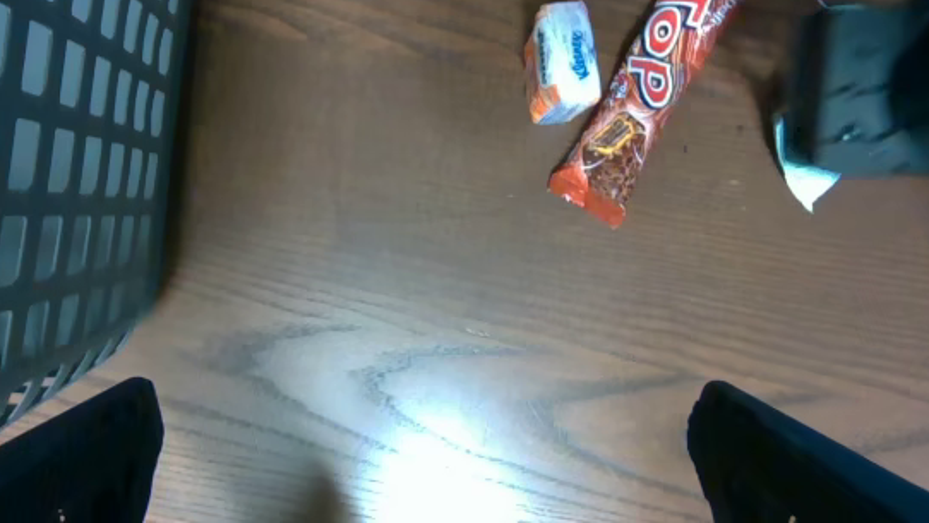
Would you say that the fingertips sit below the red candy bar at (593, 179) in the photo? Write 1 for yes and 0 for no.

1

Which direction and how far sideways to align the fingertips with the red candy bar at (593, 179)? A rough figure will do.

right: 105 mm

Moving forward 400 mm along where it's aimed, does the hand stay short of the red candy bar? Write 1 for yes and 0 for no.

0

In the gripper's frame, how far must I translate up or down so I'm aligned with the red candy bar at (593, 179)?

down: 57 mm

